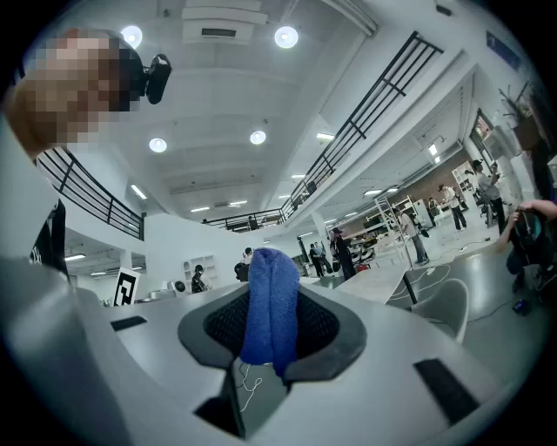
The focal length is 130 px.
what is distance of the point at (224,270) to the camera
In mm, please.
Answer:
I'd estimate 3666 mm.
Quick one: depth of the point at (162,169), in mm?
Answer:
Somewhere near 4415 mm.
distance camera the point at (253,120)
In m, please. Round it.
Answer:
Close to 3.94 m.
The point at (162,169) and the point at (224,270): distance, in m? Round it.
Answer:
Somewhere around 5.09 m.
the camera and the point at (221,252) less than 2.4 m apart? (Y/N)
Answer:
N
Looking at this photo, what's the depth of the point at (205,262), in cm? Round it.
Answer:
Maybe 350 cm.
